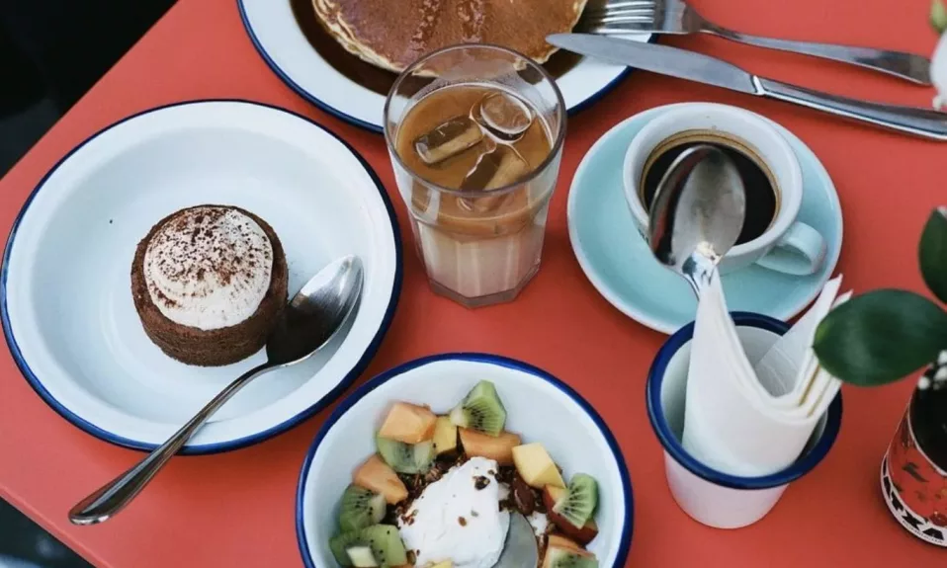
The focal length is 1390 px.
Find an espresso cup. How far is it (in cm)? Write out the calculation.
Position in the image: (757, 174)
Endpoints: (652, 121), (824, 253)
Size in the image = √((824 - 652)² + (253 - 121)²) = 217 px
Physical size ≈ 10.7 cm
Distance = focal length × physical size / size in the image = 1390 × 10.7 / 217 = 68.5 cm
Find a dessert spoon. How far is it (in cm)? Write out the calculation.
Position in the image: (281, 353)
Endpoints: (73, 523), (362, 270)
Size in the image = √((362 - 73)² + (523 - 270)²) = 384 px
Physical size ≈ 19.2 cm
Distance = focal length × physical size / size in the image = 1390 × 19.2 / 384 = 69.5 cm
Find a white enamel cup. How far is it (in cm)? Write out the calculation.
Position in the image: (694, 474)
Endpoints: (692, 324), (747, 524)
Size in the image = √((747 - 692)² + (524 - 324)²) = 207 px
Physical size ≈ 9.0 cm
Distance = focal length × physical size / size in the image = 1390 × 9.0 / 207 = 60.4 cm
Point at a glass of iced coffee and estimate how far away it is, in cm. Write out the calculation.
Position in the image: (475, 167)
Endpoints: (472, 44), (481, 305)
Size in the image = √((481 - 472)² + (305 - 44)²) = 261 px
Physical size ≈ 12.8 cm
Distance = focal length × physical size / size in the image = 1390 × 12.8 / 261 = 68.2 cm
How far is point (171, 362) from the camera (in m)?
0.715
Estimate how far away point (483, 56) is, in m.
0.690
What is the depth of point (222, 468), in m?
0.677
